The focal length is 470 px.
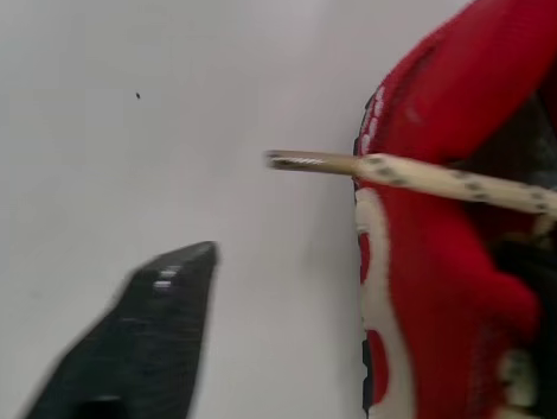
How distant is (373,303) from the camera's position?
102 millimetres

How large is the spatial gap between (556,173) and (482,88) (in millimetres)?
35

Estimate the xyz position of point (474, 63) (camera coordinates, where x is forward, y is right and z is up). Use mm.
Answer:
(82, 35, 26)

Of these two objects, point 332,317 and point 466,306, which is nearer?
point 466,306

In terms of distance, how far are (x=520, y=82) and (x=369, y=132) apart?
37 mm

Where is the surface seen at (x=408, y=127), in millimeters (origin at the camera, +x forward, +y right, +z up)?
(89, 25, 16)

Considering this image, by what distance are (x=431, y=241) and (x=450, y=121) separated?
0.073 ft

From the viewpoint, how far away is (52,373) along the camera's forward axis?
65 millimetres

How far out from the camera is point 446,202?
85 millimetres

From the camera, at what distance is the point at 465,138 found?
84mm

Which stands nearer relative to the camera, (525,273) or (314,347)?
(525,273)

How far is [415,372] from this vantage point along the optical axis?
9.1cm

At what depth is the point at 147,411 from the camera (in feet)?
0.210

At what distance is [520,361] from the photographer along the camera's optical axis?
0.075 m

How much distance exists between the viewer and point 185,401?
0.254 ft

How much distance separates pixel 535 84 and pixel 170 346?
0.259ft
